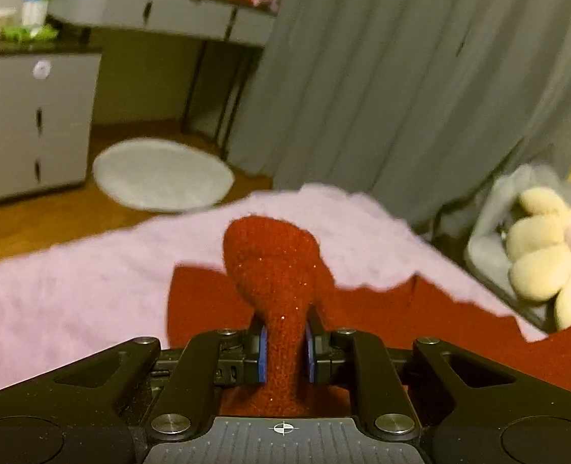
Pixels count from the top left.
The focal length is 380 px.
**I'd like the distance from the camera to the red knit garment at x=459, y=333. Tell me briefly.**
The red knit garment at x=459, y=333 is at a depth of 42.6 centimetres.

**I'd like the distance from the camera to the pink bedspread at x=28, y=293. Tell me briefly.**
The pink bedspread at x=28, y=293 is at a depth of 29.2 centimetres.

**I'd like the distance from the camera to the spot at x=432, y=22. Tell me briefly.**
The spot at x=432, y=22 is at a depth of 108.8 centimetres.

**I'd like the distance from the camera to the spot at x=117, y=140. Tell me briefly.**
The spot at x=117, y=140 is at a depth of 162.8 centimetres.

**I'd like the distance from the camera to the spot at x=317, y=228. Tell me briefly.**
The spot at x=317, y=228 is at a depth of 56.5 centimetres.

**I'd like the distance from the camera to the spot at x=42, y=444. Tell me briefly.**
The spot at x=42, y=444 is at a depth of 4.8 centimetres.

